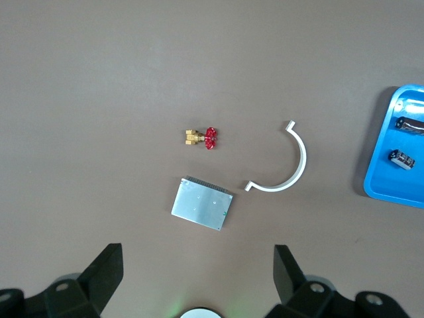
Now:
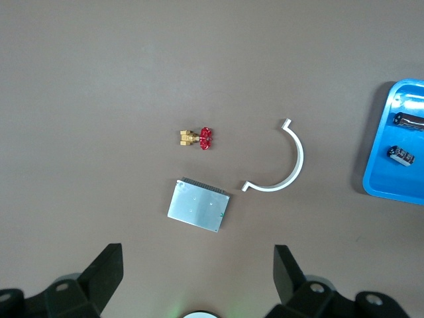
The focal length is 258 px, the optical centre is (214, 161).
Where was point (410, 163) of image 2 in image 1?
[410, 167]
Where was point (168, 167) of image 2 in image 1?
[173, 165]
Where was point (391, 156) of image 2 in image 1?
[392, 160]
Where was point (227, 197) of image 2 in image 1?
[230, 196]
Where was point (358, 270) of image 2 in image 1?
[356, 271]
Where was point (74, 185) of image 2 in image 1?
[79, 182]
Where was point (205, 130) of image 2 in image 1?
[210, 130]
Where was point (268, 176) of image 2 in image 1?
[271, 176]
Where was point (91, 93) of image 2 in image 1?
[98, 90]
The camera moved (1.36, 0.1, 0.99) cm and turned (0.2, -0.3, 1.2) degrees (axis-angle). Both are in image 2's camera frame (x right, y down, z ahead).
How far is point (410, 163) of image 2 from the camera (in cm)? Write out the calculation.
Same point in image 1: (410, 167)
Lens distortion: small
With the camera's turn undone = (410, 167) rotated by (-0.2, 0.3, -1.2) degrees = (412, 164)
Disparity in x = 412 − 410 = 2 px, too small to triangulate
Depth by eye ≈ 57.3 cm
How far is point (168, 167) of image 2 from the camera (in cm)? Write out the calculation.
Same point in image 1: (173, 165)
Lens distortion: small
With the camera's turn undone = (173, 165) rotated by (-0.2, 0.3, -1.2) degrees = (174, 167)
Disparity in x = 174 − 168 = 6 px, too small to triangulate
Depth by eye ≈ 64.5 cm
